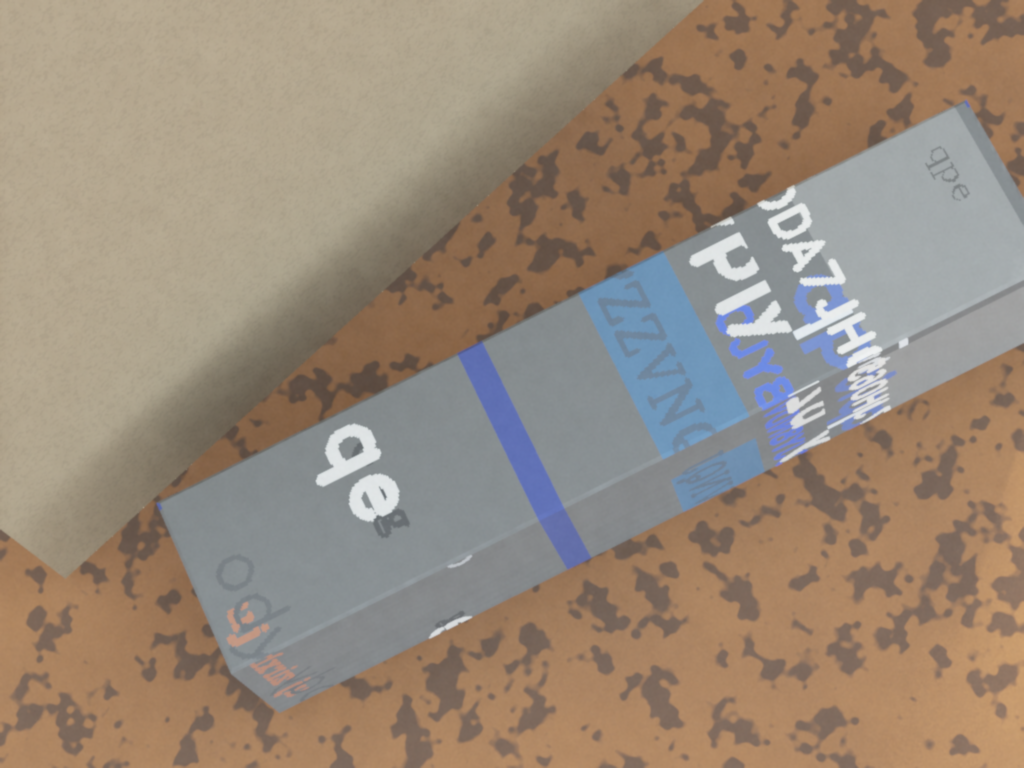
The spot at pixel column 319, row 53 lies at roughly 55 centimetres from the camera.
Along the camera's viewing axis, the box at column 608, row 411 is 59 centimetres out.
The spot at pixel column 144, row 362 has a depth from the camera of 59 centimetres.
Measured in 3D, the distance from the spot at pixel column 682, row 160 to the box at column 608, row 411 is 9 centimetres.
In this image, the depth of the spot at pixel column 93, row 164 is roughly 52 centimetres.
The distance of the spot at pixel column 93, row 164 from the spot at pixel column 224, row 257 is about 7 centimetres.
